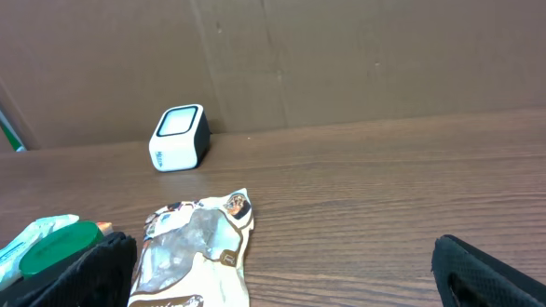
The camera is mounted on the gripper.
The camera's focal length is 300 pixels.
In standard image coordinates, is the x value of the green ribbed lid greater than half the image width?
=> no
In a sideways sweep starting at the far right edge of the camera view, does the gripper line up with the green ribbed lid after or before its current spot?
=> after
